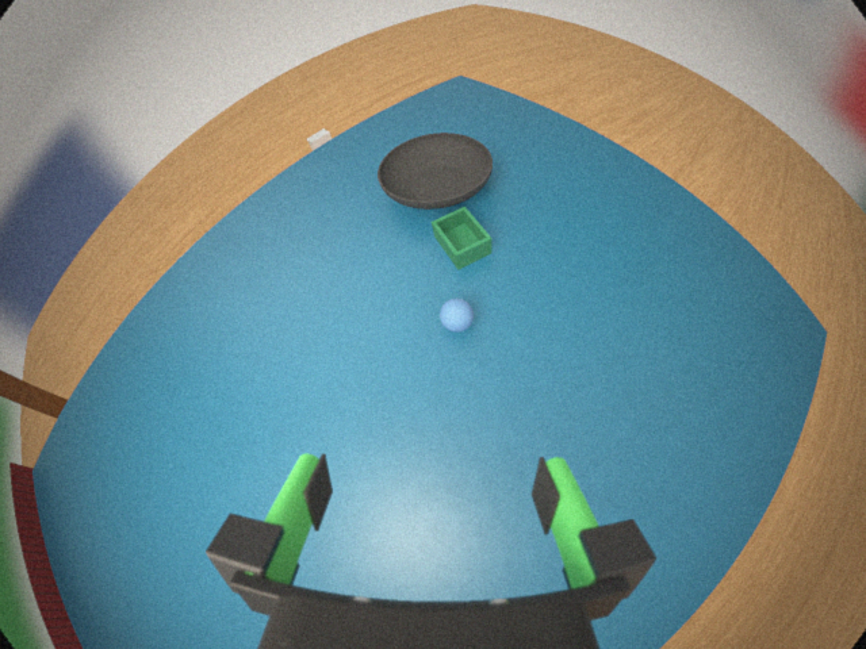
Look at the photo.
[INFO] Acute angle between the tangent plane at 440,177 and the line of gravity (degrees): 90
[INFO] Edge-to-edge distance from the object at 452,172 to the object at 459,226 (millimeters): 12
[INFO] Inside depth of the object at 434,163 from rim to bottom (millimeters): 44
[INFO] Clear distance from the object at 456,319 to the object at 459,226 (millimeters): 61
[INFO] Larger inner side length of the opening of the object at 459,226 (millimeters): 64
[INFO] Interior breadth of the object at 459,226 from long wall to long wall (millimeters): 47
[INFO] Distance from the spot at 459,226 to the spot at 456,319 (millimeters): 180
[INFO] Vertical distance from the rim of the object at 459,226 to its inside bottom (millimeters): 30
